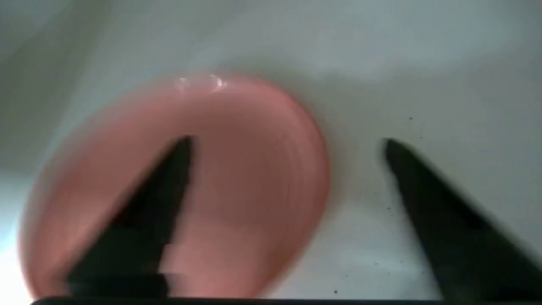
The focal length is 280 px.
| point (329,104) depth | 186 mm |
| nearest pick (point (524,37), point (107,119)) | Point (524,37) |
| range point (316,219) to point (383,195) | 39 mm |
| point (329,104) to point (107,119) dist | 184 mm |
| camera-to-point (198,101) distance | 213 mm |
| distance between point (524,37) and point (529,18) | 22 mm |
